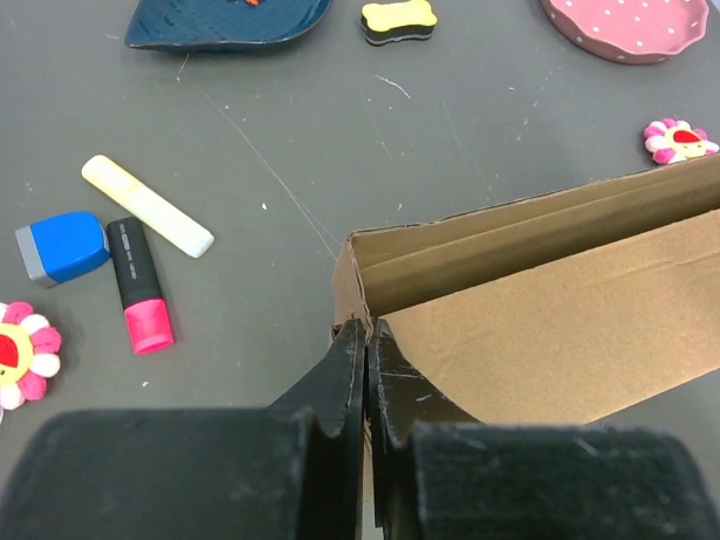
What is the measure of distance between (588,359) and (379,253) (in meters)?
0.088

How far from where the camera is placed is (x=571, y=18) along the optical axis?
47.4 cm

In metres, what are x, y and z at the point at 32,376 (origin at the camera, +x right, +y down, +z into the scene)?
(-0.212, 0.069, 0.295)

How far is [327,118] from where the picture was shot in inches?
16.43

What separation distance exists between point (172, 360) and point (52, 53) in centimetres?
30.8

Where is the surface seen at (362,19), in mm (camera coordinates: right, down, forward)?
(2, -250, 454)

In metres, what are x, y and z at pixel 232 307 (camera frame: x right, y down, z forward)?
(-0.095, 0.028, 0.342)

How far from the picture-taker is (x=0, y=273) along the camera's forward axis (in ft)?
1.090

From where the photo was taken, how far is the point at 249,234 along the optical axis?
0.365 m

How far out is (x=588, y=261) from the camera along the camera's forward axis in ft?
0.607

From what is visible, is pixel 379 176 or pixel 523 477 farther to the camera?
pixel 379 176

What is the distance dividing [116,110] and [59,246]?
141 mm

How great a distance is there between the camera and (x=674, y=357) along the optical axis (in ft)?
0.564

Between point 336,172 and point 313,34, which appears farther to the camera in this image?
point 313,34

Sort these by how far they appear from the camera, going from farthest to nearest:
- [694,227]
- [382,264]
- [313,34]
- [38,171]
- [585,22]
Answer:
[585,22]
[313,34]
[38,171]
[694,227]
[382,264]

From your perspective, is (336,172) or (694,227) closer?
(694,227)

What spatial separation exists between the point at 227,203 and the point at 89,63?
0.630 ft

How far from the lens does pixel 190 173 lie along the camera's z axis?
1.247 feet

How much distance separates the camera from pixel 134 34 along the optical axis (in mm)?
389

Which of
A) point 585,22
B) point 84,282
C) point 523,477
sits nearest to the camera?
point 523,477

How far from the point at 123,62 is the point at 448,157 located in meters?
0.308

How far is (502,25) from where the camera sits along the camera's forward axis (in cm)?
49.1

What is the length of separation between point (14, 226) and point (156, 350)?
15.0 centimetres
